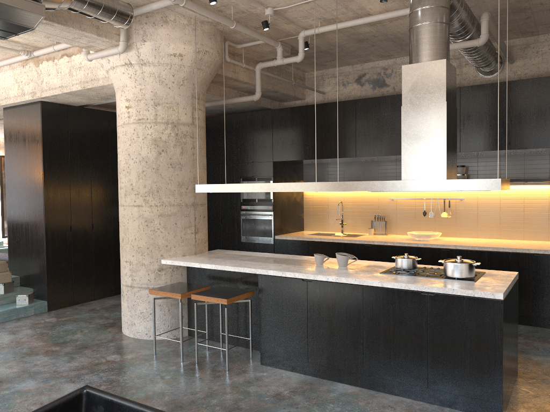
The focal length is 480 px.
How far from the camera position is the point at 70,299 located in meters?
7.15

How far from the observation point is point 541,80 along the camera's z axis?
5.68 meters

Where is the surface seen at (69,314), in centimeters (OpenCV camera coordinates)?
(-290, 153, 671)

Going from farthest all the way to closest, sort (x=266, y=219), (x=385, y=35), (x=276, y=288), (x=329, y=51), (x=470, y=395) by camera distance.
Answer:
1. (x=266, y=219)
2. (x=329, y=51)
3. (x=385, y=35)
4. (x=276, y=288)
5. (x=470, y=395)

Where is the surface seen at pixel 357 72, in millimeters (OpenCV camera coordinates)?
(1394, -2252, 8003)

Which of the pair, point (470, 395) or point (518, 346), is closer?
point (470, 395)

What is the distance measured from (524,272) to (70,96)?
6.32 m

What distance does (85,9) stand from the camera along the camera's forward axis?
414 cm

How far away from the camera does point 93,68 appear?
5.88 metres

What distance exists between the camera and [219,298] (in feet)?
14.9

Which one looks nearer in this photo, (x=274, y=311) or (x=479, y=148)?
(x=274, y=311)

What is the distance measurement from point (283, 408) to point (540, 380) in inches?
92.1

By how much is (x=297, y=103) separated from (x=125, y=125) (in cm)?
391

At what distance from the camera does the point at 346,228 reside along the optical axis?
8218 millimetres

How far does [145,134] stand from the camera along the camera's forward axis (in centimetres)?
543

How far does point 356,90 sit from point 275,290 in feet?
15.2

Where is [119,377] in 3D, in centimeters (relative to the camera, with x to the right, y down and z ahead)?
(-144, 159, 442)

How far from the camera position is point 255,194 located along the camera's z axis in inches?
315

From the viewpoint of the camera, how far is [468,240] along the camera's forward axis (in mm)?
6817

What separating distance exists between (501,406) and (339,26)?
4342 mm

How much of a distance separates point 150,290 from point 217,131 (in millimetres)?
4058

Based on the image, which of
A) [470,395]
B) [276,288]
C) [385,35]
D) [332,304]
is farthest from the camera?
[385,35]

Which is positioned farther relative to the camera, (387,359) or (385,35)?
(385,35)
